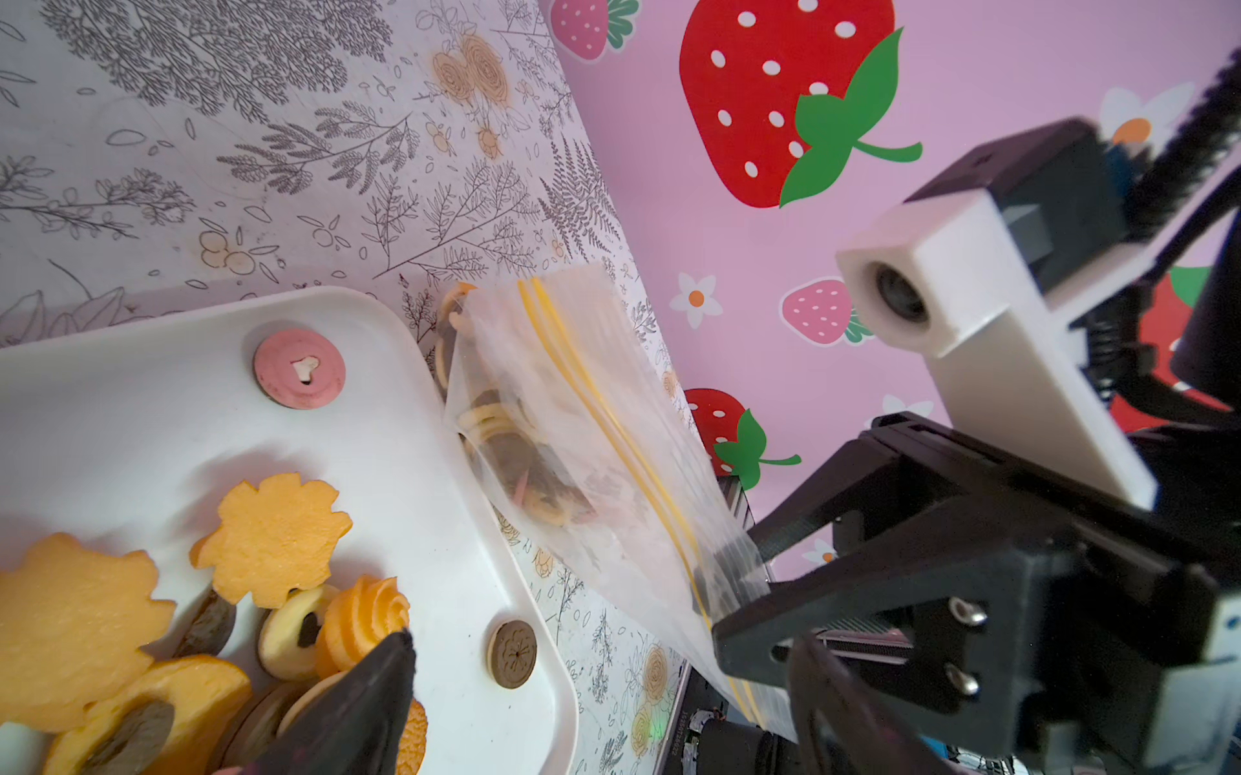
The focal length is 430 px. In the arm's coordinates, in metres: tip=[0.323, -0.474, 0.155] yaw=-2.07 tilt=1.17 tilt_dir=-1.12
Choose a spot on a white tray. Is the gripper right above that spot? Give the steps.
White tray: at (139, 421)
Spot straight below the gripper: (351, 624)
Offset right in the image ≈ -0.069 m
Offset up in the image ≈ 0.058 m
Image right, in the arm's axes = (cos(yaw), sin(yaw)) = (cos(-2.07), sin(-2.07)) = (-0.479, -0.878)
Image up, in the arm's axes = (-sin(yaw), cos(yaw)) = (0.878, -0.479)
Move = offset right · image right + offset up · image up = -0.069 · (-0.479, -0.878) + 0.058 · (0.878, -0.479) = (0.084, 0.033) m
New position = tip + move = (0.323, -0.474) + (0.084, 0.033) = (0.407, -0.441) m
Distance to move = √(0.084² + 0.033²) = 0.090 m
Lined up (within 0.02 m)? 0.090 ≥ 0.02, so no
